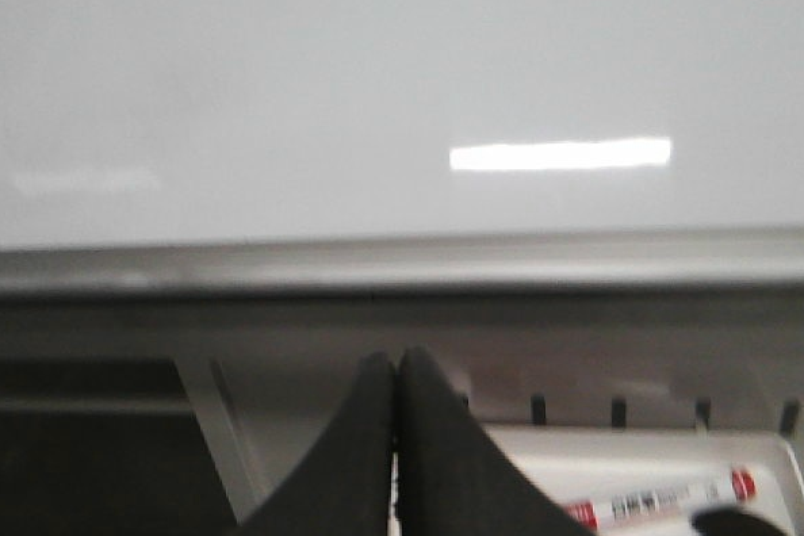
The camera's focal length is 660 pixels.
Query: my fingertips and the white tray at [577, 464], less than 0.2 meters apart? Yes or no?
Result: No.
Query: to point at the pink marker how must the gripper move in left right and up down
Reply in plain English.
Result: Roughly 0.119 meters right and 0.174 meters down.
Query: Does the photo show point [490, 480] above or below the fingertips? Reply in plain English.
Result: Point [490, 480] appears below the fingertips in the photo.
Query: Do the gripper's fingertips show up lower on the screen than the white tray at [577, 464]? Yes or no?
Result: No.
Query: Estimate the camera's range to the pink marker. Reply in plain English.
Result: The depth is 0.326 meters.
